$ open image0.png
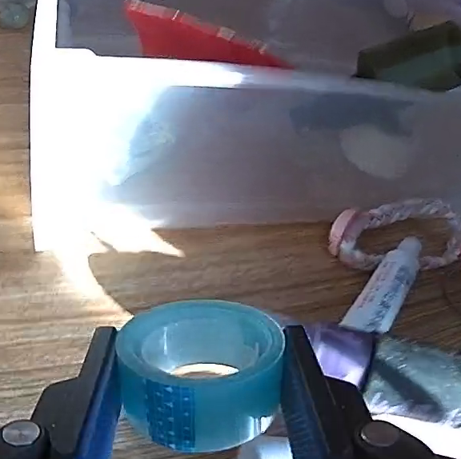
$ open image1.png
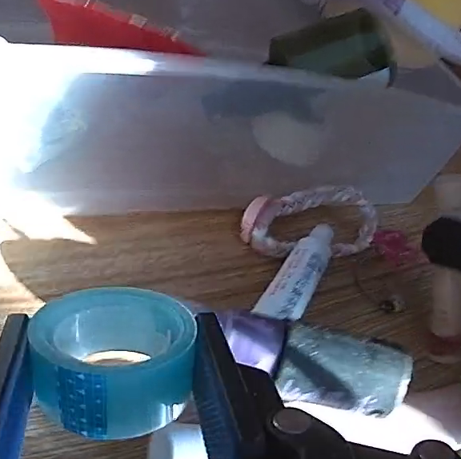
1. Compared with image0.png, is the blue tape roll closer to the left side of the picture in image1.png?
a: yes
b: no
a
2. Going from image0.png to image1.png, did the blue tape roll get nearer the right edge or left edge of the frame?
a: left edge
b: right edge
a
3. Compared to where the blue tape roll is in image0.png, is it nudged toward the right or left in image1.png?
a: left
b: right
a
